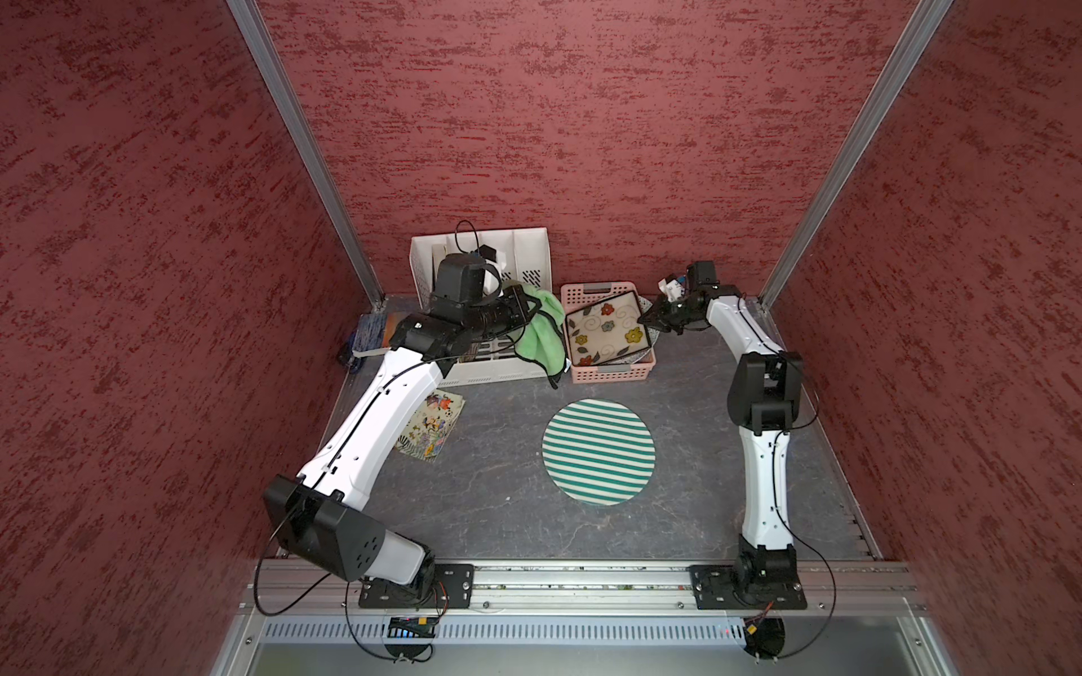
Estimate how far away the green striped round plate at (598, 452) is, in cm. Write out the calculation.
Opposite edges: (540, 452), (656, 452)
Real size ~ 26.3 cm
Size in pixels = 656 - 540 = 116 px
Focal length ~ 410 px
Depth = focal length * real size / size in pixels = 410 * 26.3 / 116 = 93.0 cm
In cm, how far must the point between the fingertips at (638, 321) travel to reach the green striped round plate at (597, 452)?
34.6
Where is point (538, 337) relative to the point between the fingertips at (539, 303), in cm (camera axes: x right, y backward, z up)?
-0.3, -2.3, -6.1
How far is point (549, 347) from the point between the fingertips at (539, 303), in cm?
8.5
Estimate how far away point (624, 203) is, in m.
1.018
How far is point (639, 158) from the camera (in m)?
0.931
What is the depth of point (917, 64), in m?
0.758
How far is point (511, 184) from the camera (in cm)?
97.8
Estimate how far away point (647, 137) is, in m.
0.891
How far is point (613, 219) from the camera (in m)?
1.057
